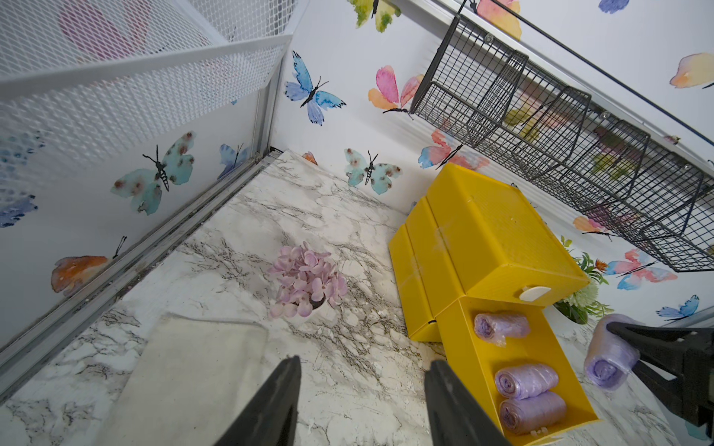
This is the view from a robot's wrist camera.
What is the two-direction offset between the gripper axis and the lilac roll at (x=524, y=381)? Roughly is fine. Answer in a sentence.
In the gripper's own frame, pointing the fingers straight at the lilac roll at (x=524, y=381) calls for a shift of 9 inches right and 10 inches down.
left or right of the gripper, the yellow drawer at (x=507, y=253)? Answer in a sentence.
For the yellow drawer at (x=507, y=253), it's right.
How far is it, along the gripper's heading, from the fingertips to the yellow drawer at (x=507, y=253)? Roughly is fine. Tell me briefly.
8 inches more.
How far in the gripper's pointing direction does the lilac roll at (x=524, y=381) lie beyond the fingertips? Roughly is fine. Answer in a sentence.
The lilac roll at (x=524, y=381) is 6 inches ahead.
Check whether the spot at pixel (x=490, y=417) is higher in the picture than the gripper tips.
No.
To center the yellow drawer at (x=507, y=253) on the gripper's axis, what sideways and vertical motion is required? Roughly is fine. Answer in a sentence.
The gripper should go 7 inches right and 3 inches down.
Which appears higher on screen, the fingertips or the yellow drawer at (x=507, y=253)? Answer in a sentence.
The yellow drawer at (x=507, y=253) is higher in the frame.
